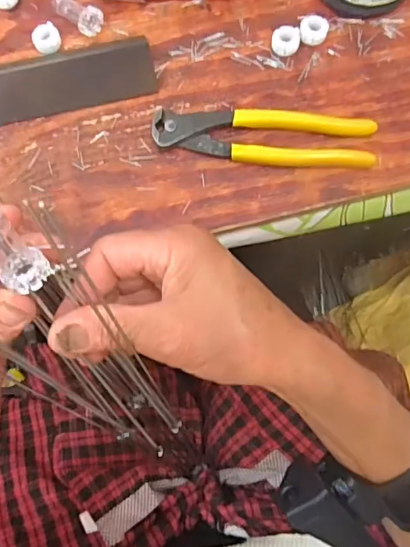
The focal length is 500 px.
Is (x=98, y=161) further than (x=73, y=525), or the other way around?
(x=73, y=525)

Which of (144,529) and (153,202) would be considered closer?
(153,202)

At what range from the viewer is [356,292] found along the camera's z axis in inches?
41.53

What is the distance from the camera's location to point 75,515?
0.435 m

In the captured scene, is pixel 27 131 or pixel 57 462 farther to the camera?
pixel 57 462

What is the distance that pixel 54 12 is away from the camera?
40.5cm

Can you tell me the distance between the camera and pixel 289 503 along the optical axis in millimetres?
302

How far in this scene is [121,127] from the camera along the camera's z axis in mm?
389

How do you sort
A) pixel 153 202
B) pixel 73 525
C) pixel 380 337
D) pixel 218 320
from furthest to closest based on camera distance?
pixel 380 337, pixel 73 525, pixel 153 202, pixel 218 320

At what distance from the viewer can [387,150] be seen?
1.270ft

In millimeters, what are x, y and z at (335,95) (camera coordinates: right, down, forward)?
(103, -141, 394)

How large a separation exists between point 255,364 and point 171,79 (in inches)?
10.08

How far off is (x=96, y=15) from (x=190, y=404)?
1.251 ft

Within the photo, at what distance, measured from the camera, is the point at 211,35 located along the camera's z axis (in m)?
0.406

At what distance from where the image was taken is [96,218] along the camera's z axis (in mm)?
377

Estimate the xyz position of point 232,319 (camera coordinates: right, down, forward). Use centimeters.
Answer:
(1.3, 2.2, 24.1)

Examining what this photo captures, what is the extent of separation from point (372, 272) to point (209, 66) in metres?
0.783

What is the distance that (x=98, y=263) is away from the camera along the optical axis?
0.835ft

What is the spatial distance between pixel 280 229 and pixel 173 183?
9.2cm

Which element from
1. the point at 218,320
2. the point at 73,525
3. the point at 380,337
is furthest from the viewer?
the point at 380,337

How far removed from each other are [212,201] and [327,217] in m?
0.095

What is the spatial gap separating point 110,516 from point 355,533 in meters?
0.216

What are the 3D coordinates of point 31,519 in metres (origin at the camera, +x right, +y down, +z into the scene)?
(-0.148, 0.209, 0.432)
